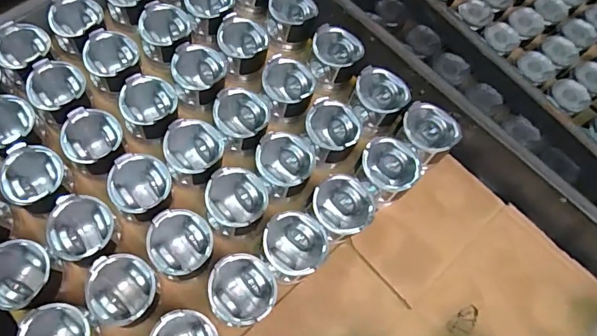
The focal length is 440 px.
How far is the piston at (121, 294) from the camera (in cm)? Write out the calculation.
Endpoints: (84, 290), (157, 290)
Physical span ≈ 9.2 cm
Span in pixels = 157 - 84 = 73 px
Distance from the camera = focal length * physical span / span in pixels = 440 * 9.2 / 73 = 55.5 cm
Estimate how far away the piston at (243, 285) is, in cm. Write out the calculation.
Endpoints: (242, 253), (242, 327)
Physical span ≈ 9.3 cm
Span in pixels = 327 - 253 = 74 px
Distance from the camera = focal length * physical span / span in pixels = 440 * 9.3 / 74 = 55.3 cm
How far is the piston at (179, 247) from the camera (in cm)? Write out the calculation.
Endpoints: (179, 208), (179, 278)
Physical span ≈ 9.1 cm
Span in pixels = 278 - 208 = 70 px
Distance from the camera = focal length * physical span / span in pixels = 440 * 9.1 / 70 = 57.2 cm
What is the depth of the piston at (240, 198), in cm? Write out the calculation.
Endpoints: (236, 167), (236, 236)
Physical span ≈ 9.6 cm
Span in pixels = 236 - 167 = 69 px
Distance from the camera = focal length * physical span / span in pixels = 440 * 9.6 / 69 = 61.2 cm
